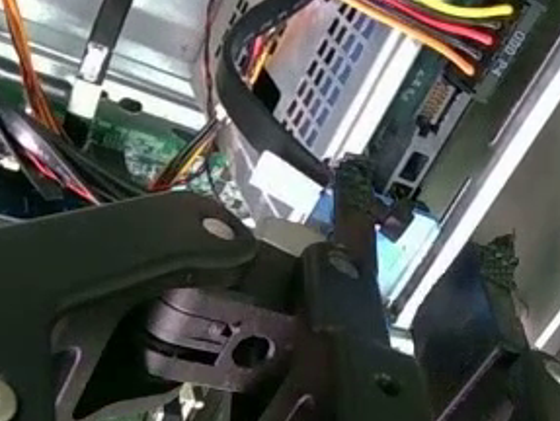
### How far is the point at <45, 55> from me, looking through this camera (mm)?
308 millimeters

### Between the point at <521, 94> and the point at <360, 328>, which is nearer the lens?
the point at <360, 328>

### the depth at the point at <365, 102> (mm)?
193 millimeters

### From the camera, how far is the point at <426, 182> (mm)?
198 millimeters

### How far is the point at <239, 41> away from the point at <360, 328> (mm)?
104 millimeters

### Which is the more distant of the point at <190, 297> and the point at <239, 41>?
the point at <239, 41>

### I need the actual distance from the point at <45, 55> to the point at <365, 102>, not the on-screen one. [mm]
162 millimeters

### Say how far the point at <426, 182> is from the point at <190, 297>. [mm]
107 millimeters

